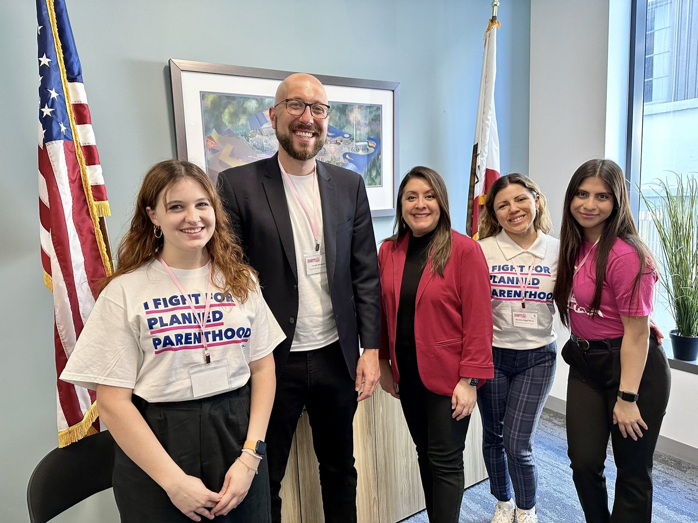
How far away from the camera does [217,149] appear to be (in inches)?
88.4

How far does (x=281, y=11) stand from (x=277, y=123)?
1.15 metres

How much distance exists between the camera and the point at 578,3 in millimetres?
3076

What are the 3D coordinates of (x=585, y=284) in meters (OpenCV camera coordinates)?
(0.84, 0.08, 1.60)

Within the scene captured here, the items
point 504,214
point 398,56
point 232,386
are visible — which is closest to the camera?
point 232,386

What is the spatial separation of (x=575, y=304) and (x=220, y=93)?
6.07 feet

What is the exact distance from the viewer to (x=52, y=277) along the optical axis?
1677mm

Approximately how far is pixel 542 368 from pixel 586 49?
2.42m

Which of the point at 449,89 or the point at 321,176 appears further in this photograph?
the point at 449,89

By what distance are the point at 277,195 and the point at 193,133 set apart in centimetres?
92

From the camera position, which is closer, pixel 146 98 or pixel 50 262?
pixel 50 262

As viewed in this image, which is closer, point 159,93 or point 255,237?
point 255,237

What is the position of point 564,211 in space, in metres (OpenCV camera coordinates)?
(0.82, -0.19, 1.71)

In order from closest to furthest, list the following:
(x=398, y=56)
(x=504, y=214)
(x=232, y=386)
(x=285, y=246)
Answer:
1. (x=232, y=386)
2. (x=285, y=246)
3. (x=504, y=214)
4. (x=398, y=56)

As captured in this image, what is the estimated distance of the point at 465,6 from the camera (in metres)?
3.00

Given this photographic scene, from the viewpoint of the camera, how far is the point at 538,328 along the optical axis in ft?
5.88

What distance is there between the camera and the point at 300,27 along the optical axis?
2408 millimetres

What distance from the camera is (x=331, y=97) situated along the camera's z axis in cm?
254

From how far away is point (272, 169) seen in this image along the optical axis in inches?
61.7

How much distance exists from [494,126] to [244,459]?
2584mm

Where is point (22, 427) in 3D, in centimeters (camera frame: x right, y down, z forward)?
(-139, 71, 191)

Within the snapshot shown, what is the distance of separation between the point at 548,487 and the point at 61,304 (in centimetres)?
250

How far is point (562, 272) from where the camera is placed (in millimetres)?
1703
